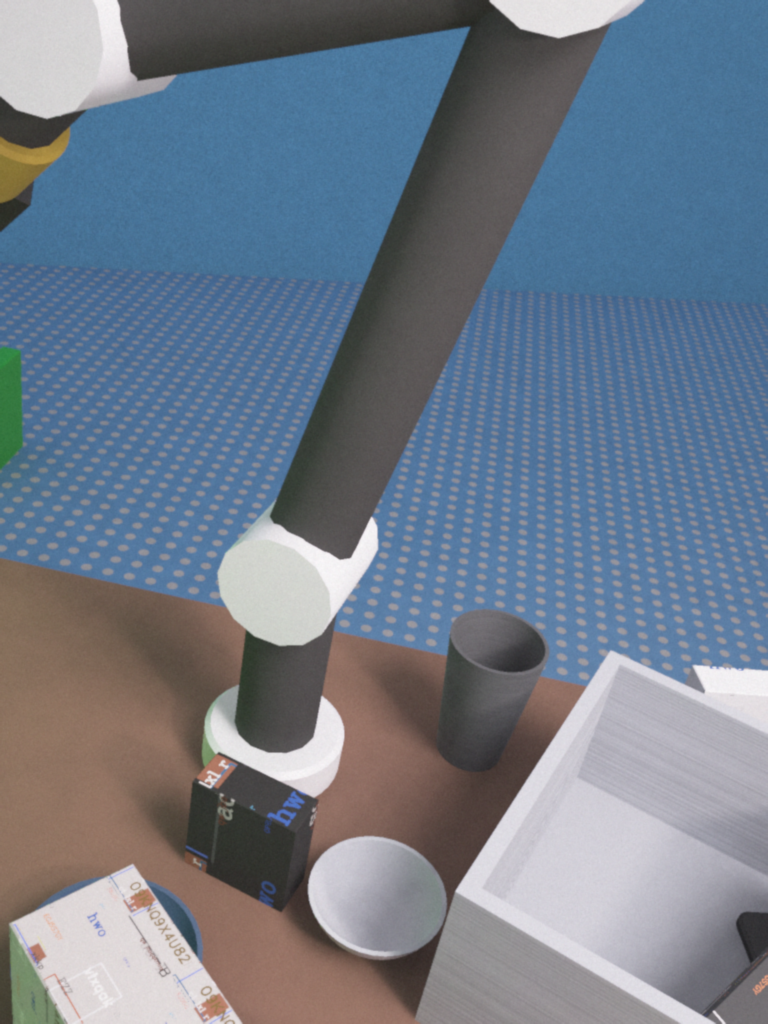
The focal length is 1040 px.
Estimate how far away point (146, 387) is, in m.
3.14
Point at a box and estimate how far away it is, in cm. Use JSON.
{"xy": [249, 830], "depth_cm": 64.2}
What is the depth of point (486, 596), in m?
2.53
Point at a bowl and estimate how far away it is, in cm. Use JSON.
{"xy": [377, 897], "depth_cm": 68.3}
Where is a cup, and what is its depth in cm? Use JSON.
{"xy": [483, 691], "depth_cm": 74.4}
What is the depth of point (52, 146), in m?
0.58
